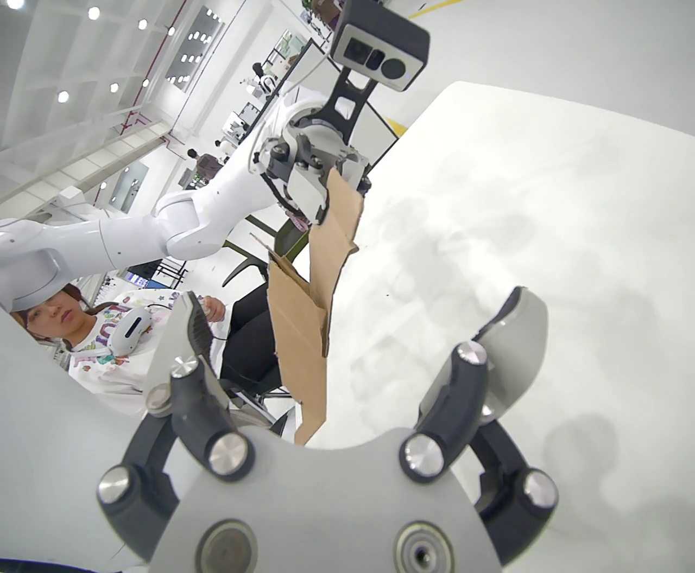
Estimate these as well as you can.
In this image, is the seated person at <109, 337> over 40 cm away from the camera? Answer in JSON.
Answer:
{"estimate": true}
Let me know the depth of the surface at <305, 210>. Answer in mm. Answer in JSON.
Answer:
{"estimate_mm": 176}
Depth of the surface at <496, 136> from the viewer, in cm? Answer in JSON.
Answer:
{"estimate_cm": 36.9}
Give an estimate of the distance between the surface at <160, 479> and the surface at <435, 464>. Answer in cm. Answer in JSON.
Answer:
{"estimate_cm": 6.8}
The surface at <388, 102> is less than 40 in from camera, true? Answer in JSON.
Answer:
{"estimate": false}
